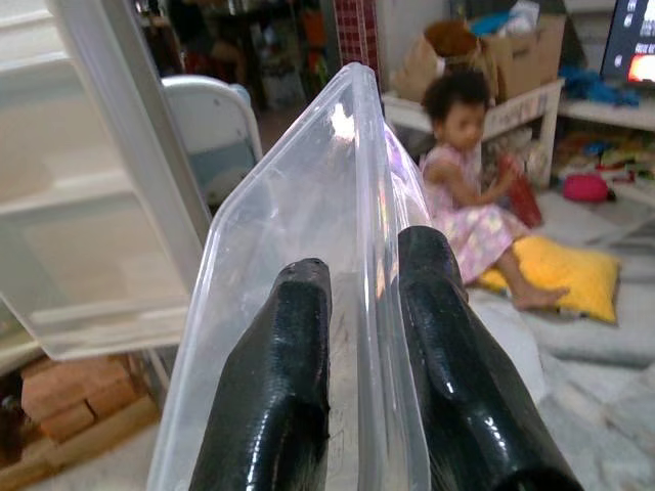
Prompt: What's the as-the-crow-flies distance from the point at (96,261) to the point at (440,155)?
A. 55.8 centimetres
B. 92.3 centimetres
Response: B. 92.3 centimetres

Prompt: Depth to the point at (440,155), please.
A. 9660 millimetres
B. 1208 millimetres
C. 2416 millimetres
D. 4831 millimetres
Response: B. 1208 millimetres

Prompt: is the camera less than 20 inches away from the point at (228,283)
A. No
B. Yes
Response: B. Yes

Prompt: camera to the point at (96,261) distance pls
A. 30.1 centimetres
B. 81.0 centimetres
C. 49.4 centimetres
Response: B. 81.0 centimetres

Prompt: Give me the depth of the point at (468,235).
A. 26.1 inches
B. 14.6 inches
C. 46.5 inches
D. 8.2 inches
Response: C. 46.5 inches

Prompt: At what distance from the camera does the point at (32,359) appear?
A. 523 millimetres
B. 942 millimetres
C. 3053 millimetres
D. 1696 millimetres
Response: B. 942 millimetres

